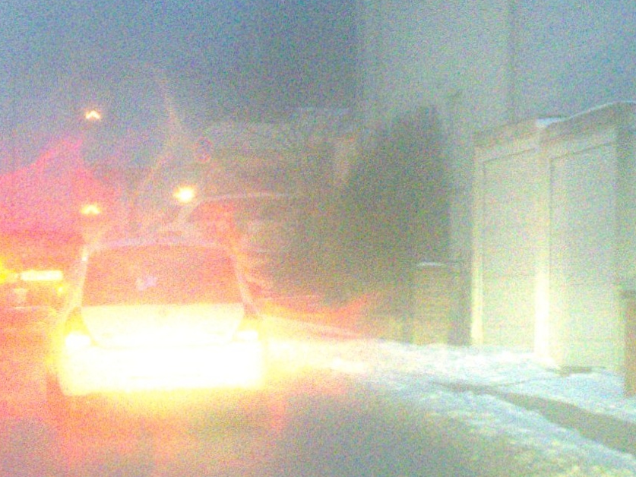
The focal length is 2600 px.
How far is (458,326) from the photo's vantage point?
28580mm

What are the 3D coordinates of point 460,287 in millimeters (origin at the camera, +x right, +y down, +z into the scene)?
(1577, 534, 28656)

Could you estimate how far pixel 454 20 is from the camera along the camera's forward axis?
37.0m

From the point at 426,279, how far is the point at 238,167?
10406mm

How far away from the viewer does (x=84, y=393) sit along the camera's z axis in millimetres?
18731

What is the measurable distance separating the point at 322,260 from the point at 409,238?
268 inches

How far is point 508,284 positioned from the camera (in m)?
28.5

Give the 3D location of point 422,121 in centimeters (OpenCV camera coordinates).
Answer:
(159, -175, 3939)

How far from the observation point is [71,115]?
76.1 meters

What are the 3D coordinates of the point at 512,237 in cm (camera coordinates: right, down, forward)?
(211, -1, 2818)

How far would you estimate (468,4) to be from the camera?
3625cm

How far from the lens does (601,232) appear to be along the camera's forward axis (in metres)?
24.8

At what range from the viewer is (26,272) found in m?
32.3

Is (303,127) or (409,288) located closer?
(409,288)

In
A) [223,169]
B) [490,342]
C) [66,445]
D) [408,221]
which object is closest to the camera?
[66,445]

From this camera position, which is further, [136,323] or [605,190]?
[605,190]

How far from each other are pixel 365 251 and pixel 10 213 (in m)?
4.58

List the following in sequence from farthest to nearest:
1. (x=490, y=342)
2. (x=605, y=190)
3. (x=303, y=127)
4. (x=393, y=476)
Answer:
(x=303, y=127)
(x=490, y=342)
(x=605, y=190)
(x=393, y=476)

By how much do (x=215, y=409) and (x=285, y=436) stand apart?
0.54 meters

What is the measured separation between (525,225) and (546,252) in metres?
0.86

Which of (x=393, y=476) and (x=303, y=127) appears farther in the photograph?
(x=303, y=127)

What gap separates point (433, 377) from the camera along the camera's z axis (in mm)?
23687

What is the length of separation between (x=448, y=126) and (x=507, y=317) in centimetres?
414
